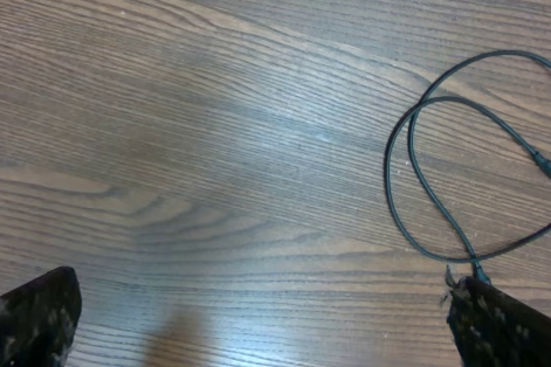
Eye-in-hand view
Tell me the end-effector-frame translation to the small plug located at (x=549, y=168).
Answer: 260 millimeters to the right, 93 millimeters down and 242 millimeters forward
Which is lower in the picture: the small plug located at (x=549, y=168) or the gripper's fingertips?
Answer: The gripper's fingertips
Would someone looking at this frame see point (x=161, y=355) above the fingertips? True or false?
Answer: False
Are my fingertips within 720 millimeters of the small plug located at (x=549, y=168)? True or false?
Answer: True
